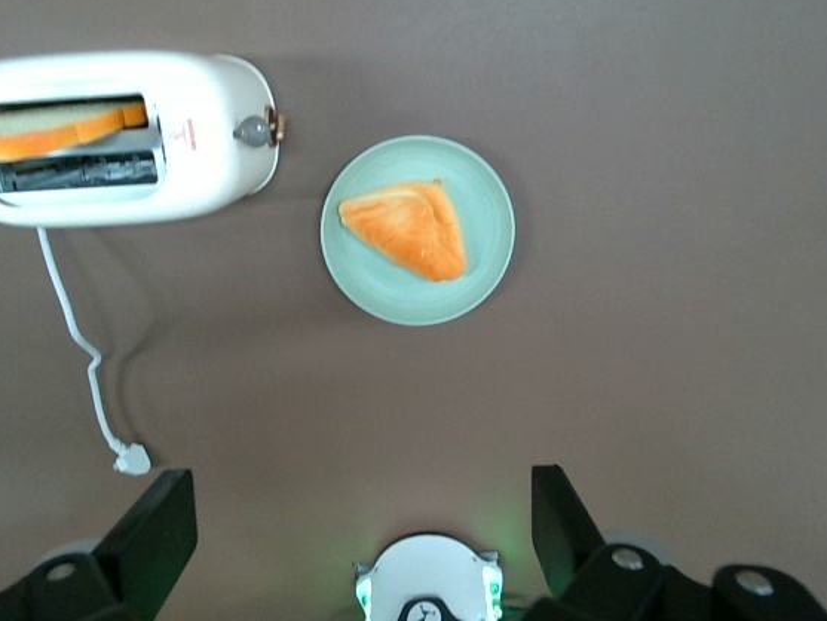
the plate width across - 20.1 cm
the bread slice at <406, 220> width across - 9.1 cm
